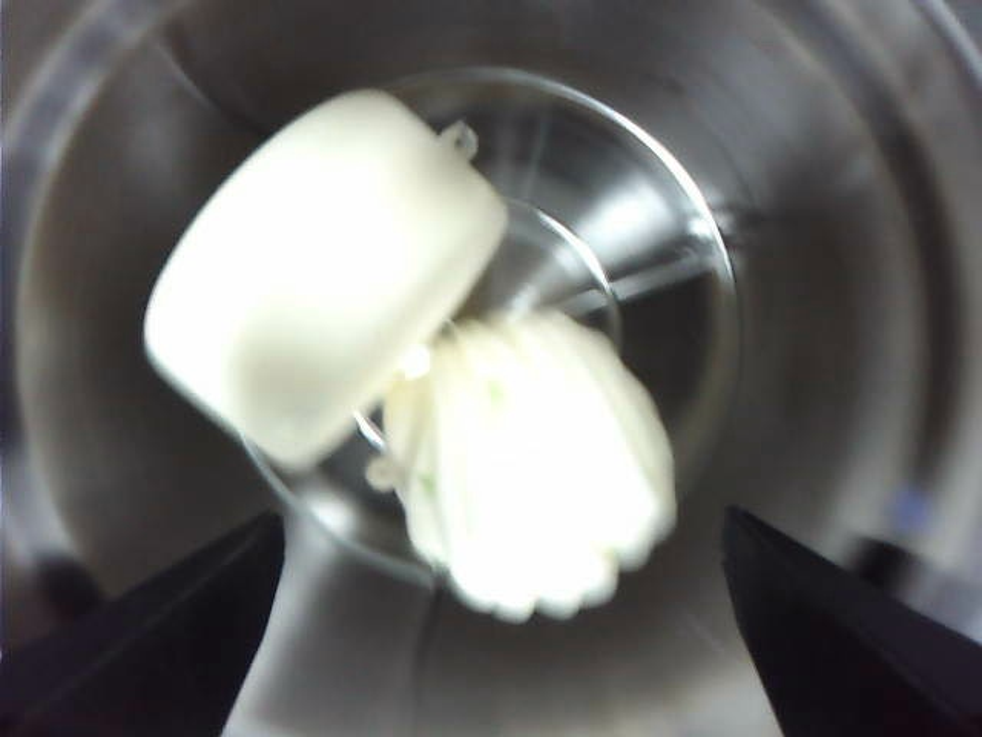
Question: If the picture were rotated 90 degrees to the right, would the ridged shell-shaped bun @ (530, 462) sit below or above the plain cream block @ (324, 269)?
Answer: Below

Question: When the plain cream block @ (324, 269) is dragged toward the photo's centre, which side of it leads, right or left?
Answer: Right

